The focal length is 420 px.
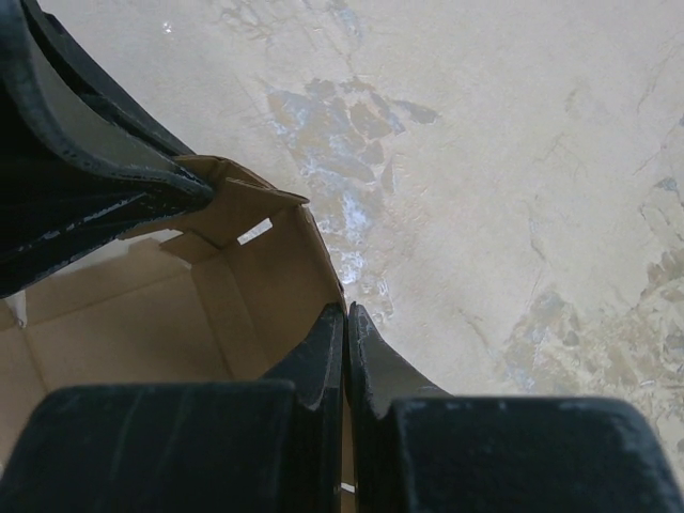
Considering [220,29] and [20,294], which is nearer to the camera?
[20,294]

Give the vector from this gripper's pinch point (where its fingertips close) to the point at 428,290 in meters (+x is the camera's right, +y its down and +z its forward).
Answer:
(0.052, 0.000, 0.126)

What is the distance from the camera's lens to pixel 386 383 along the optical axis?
0.259 ft

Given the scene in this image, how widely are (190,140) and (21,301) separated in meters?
0.116

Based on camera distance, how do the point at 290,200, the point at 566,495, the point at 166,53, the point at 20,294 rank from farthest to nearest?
the point at 166,53, the point at 20,294, the point at 290,200, the point at 566,495

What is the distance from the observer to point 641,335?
1.090ft

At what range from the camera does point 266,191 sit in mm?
144

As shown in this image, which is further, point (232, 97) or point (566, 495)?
point (232, 97)

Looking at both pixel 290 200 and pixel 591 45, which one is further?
pixel 591 45

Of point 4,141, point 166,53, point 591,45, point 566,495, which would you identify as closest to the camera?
point 566,495

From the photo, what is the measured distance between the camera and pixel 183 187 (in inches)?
5.36

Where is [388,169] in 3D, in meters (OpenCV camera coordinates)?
(0.025, -0.061, 0.275)

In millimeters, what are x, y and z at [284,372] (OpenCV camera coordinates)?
(-13, 22, 85)

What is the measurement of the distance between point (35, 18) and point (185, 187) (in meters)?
0.060

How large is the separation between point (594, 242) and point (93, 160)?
344mm

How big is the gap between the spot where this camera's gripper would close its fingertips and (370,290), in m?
0.114

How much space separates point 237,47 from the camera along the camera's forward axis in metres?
0.252

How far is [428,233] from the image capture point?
0.918 ft

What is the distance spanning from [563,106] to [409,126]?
143mm

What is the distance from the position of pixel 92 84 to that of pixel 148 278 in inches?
5.26

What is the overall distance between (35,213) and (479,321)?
25.1 cm

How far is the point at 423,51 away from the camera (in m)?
0.295

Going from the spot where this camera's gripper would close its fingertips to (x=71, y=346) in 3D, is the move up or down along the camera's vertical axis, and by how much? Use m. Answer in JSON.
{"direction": "down", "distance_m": 0.022}

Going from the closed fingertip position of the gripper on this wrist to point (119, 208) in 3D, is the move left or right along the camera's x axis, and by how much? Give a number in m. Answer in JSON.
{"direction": "left", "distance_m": 0.067}

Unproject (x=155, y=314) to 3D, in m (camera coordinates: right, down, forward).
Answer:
(-0.099, 0.026, 0.213)

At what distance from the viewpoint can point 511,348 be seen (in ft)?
0.955

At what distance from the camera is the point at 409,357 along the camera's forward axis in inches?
10.47
